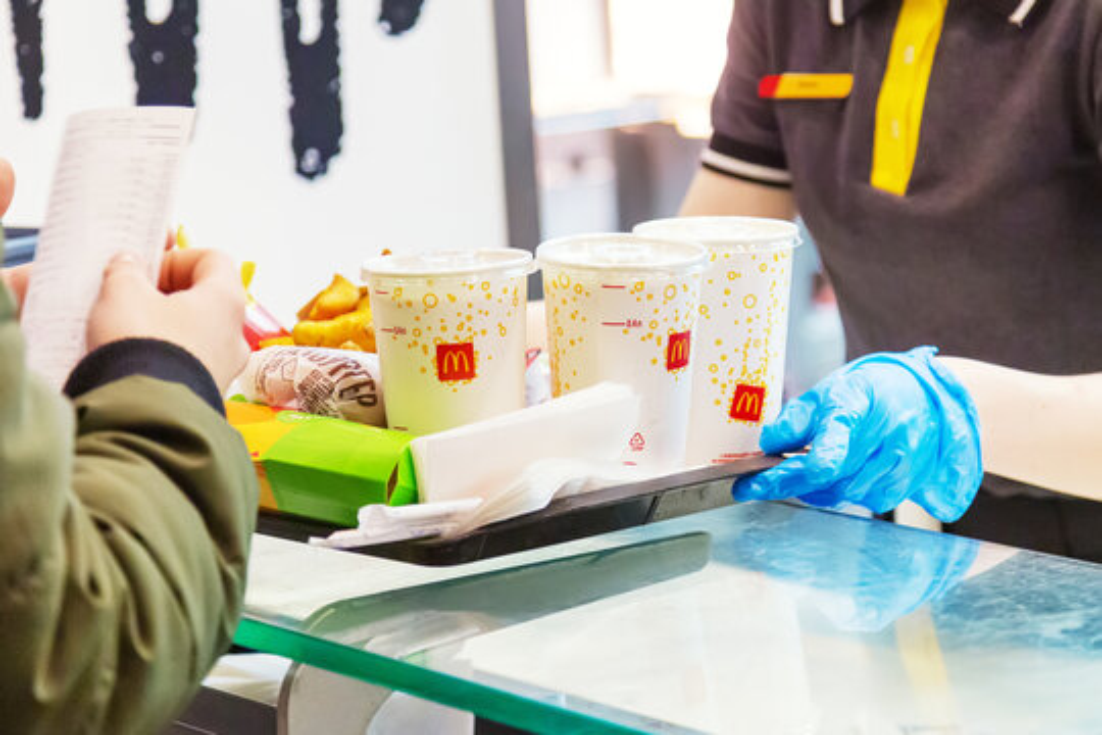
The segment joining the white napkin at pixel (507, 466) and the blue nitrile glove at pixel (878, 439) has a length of 0.248 meters.
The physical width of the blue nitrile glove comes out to 0.092 meters.
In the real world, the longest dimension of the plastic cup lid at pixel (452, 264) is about 0.097 meters.
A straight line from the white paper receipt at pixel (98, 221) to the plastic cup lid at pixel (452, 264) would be 0.231 meters long.
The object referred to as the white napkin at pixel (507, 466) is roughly 0.189 meters long.
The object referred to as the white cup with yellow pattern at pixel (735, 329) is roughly 0.144 meters long.
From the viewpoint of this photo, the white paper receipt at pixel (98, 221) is 1.040 meters away.
